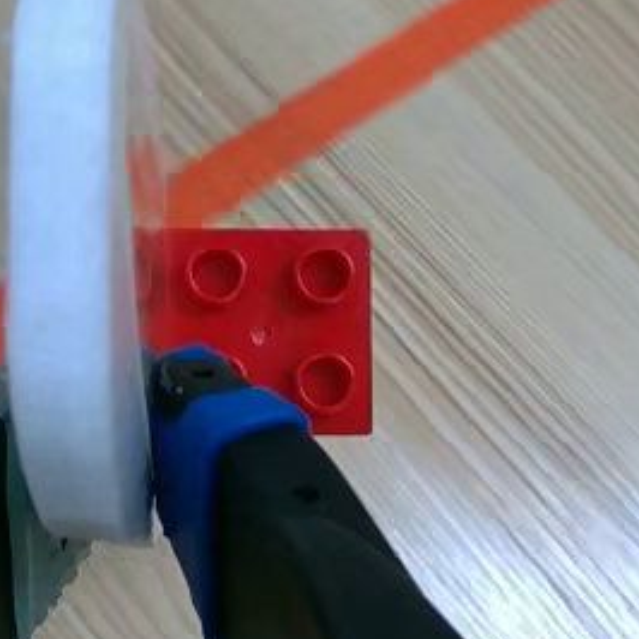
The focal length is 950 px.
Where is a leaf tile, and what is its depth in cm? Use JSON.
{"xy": [78, 330], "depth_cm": 8.9}
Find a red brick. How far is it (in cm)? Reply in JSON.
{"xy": [277, 330], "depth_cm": 15.1}
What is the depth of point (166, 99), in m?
0.29
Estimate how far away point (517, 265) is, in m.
0.27
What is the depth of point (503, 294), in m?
0.27
